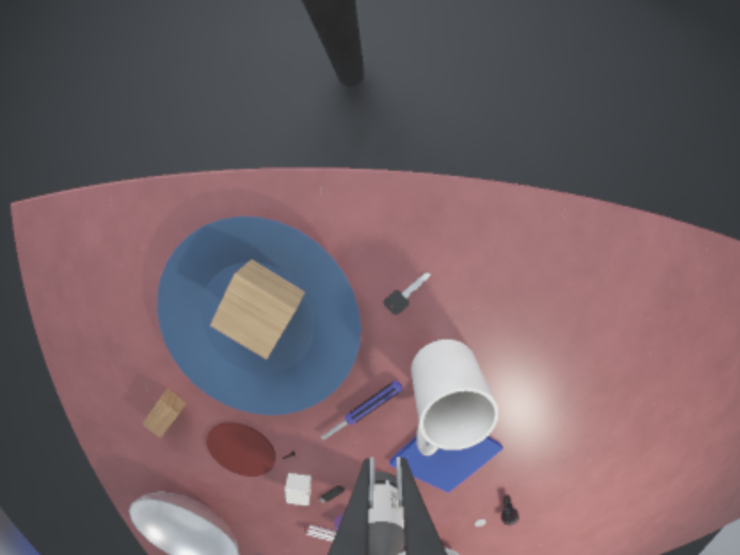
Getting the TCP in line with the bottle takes 0.0 centimetres to the left and 26.0 centimetres down.
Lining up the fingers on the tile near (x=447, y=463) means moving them 8.1 centimetres to the right and 24.2 centimetres down.
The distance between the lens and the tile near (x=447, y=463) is 44.4 centimetres.
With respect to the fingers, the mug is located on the right.
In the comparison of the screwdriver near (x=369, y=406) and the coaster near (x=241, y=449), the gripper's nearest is the screwdriver.
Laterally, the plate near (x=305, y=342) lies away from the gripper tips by 8.0 centimetres to the left.
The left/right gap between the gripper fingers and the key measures 1.8 centimetres to the right.
